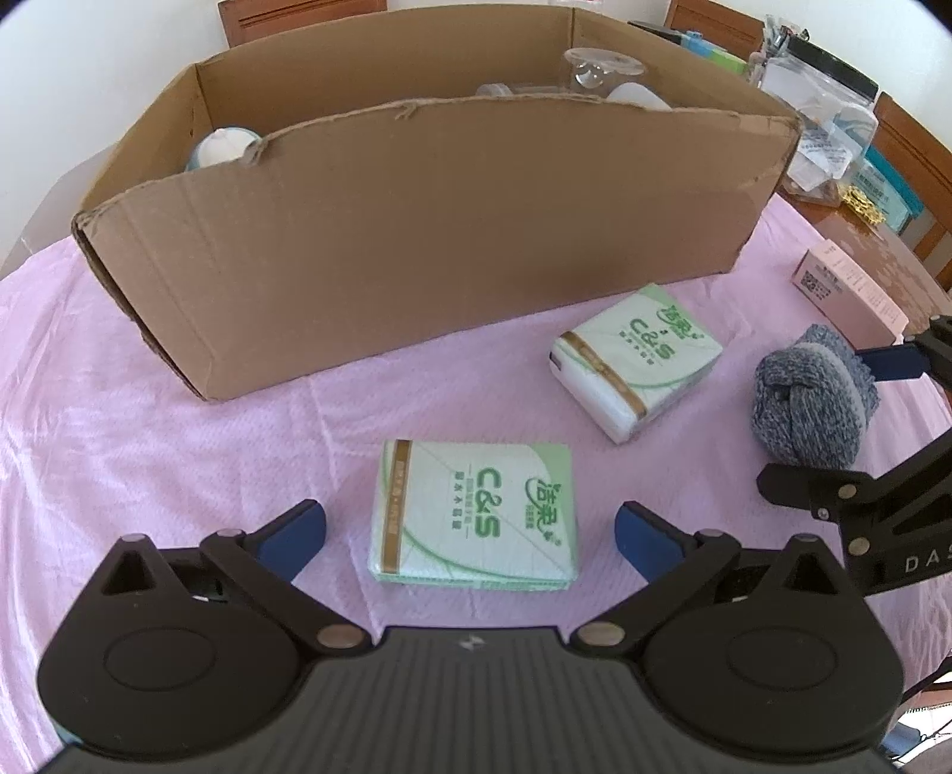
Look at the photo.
The tissue pack appears at a camera distance of 12.8 cm.
The real width of the tissue pack is roughly 6.1 cm.
